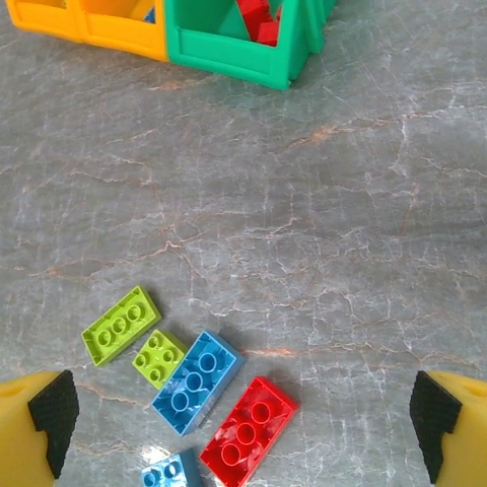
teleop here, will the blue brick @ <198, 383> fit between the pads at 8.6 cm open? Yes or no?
yes

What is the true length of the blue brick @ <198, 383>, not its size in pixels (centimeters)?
That's around 6.7 cm.

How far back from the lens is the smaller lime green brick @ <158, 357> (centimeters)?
The depth is 28.5 cm.

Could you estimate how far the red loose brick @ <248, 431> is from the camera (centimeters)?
Around 25.3 cm.

